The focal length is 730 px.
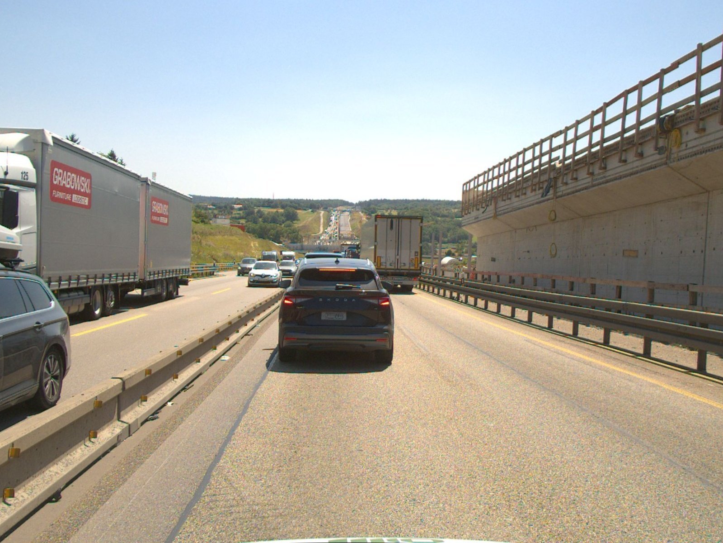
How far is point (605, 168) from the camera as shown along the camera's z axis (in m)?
23.1

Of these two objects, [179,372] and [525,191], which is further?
[525,191]

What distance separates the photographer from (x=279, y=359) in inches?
455

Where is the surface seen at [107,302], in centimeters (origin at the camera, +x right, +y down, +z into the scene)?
(-690, 80, 1968)

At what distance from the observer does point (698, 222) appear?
19506mm

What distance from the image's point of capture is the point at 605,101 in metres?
23.1

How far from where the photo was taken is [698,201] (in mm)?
19541

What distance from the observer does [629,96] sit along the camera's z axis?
21.5 m

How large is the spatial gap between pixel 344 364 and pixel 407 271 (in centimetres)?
2825

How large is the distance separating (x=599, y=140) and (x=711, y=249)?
5999 mm

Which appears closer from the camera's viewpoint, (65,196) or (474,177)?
(65,196)

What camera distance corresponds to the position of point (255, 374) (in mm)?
10111

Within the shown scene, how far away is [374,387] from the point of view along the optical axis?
931 centimetres

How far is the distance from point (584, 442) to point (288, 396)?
3.51 m

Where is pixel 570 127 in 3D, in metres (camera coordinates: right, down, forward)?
(7.60, -4.97, 26.64)

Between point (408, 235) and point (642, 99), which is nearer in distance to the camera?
point (642, 99)

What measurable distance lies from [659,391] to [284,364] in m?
5.33

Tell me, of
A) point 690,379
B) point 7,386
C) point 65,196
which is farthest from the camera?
point 65,196

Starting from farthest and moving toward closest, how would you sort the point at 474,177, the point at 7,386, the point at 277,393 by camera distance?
the point at 474,177 > the point at 277,393 > the point at 7,386

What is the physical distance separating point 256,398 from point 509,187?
29.0 metres

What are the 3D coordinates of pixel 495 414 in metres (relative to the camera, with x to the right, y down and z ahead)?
(1.41, 1.43, 7.67)

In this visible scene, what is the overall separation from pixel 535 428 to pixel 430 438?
1.13 metres

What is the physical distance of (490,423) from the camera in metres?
7.24
